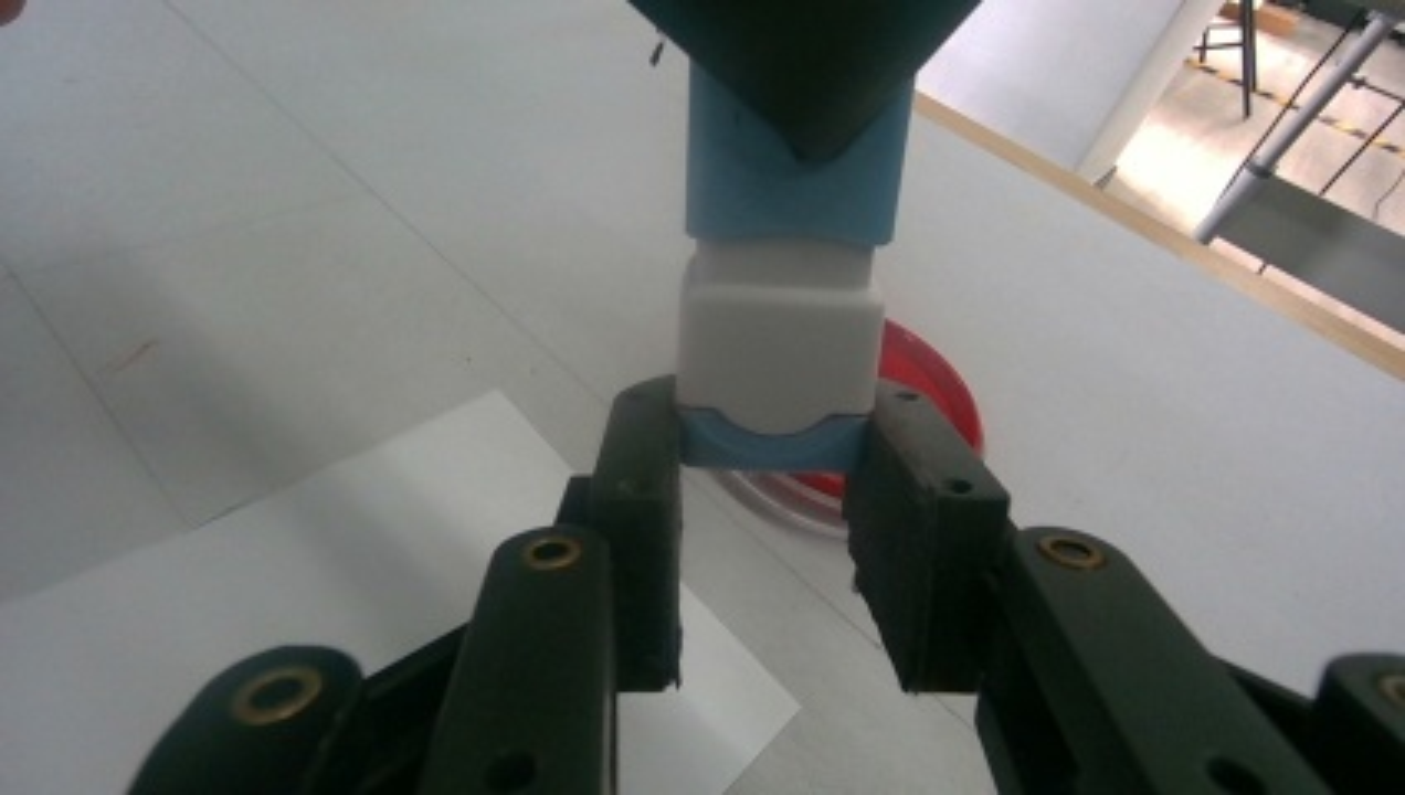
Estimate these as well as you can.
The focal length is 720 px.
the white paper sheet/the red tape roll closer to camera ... the white paper sheet
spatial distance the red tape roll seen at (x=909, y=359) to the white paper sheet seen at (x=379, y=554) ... 14.9 centimeters
